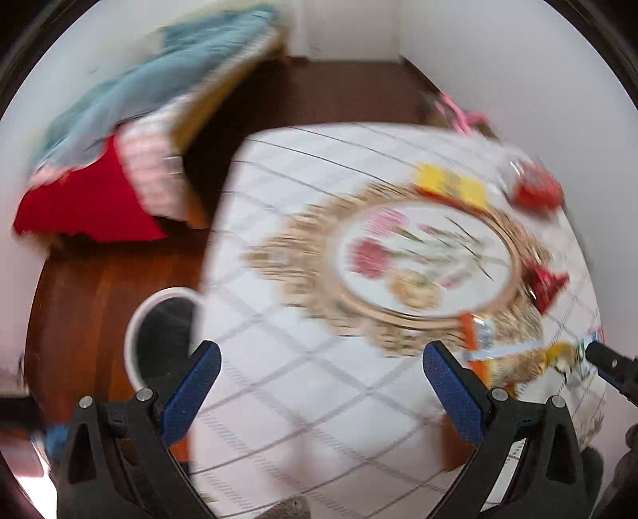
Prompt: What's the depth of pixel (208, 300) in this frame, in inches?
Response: 9.3 in.

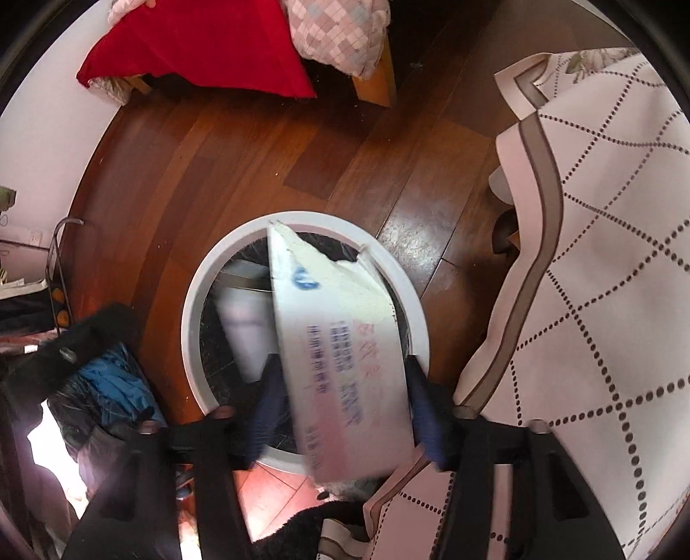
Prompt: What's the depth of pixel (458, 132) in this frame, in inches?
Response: 17.7 in.

